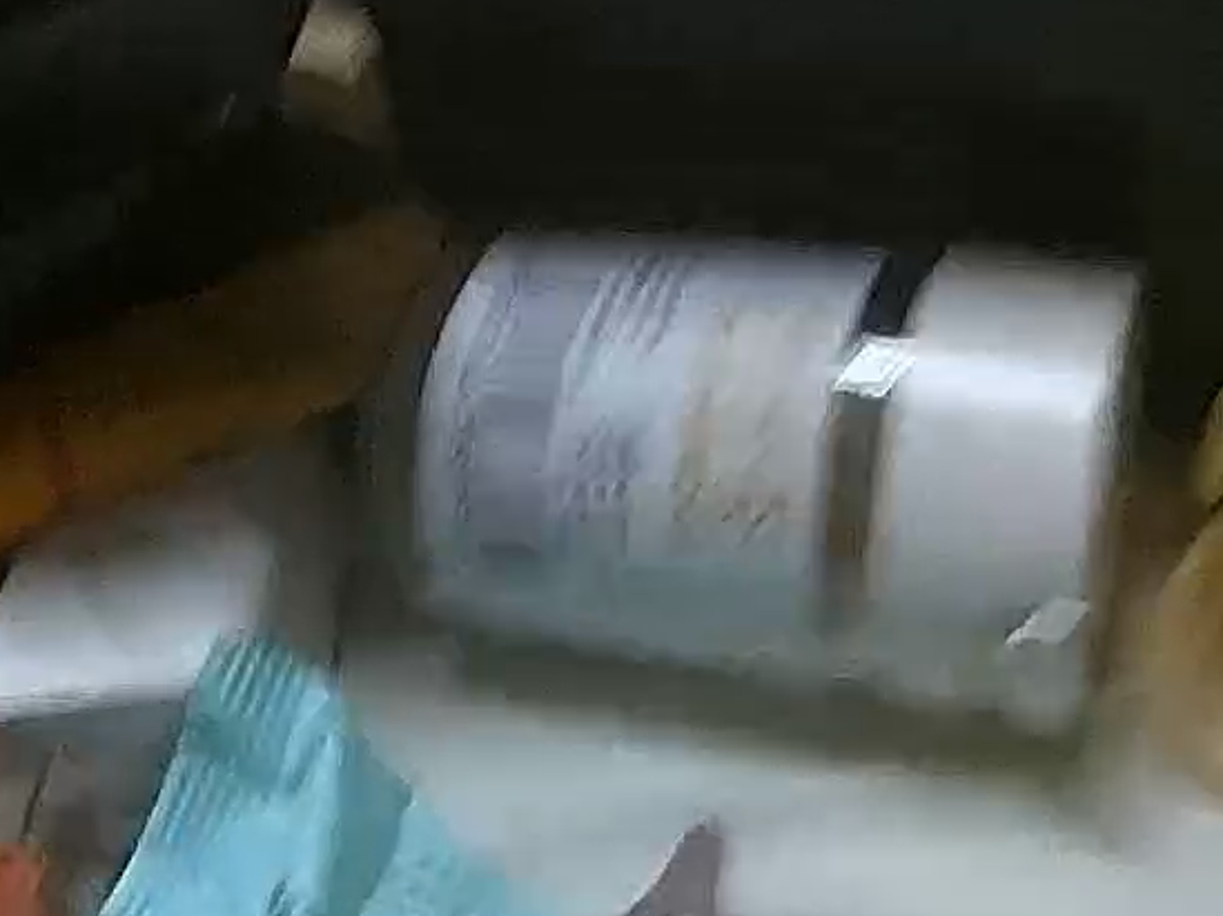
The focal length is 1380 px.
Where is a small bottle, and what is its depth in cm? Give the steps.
Location: (800, 469)
Endpoints: (722, 664), (771, 248)
Span in the image = √((771 − 722)² + (664 − 248)²) = 419 px
Physical span ≈ 4.3 cm
Distance = focal length × physical span / span in the image = 1380 × 4.3 / 419 = 14.2 cm
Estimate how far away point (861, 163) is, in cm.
12.9
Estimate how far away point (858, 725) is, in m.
0.154
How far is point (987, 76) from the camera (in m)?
0.116
